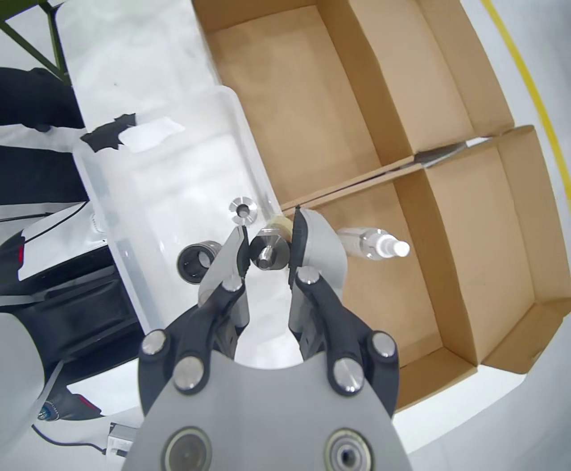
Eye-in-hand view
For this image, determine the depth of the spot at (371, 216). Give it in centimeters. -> Estimated at 35 cm.
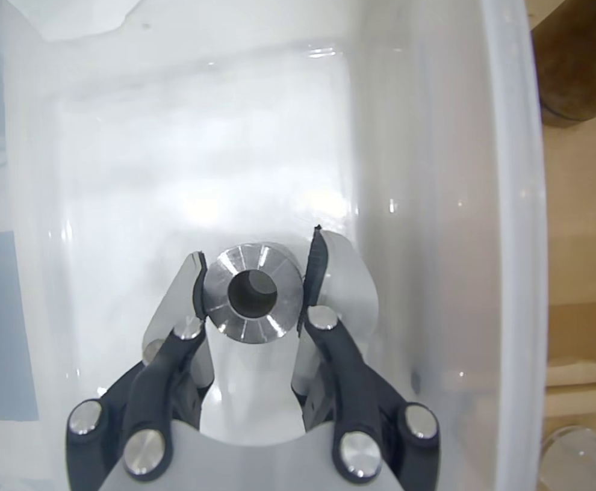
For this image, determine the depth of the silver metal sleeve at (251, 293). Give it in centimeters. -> Estimated at 11 cm.
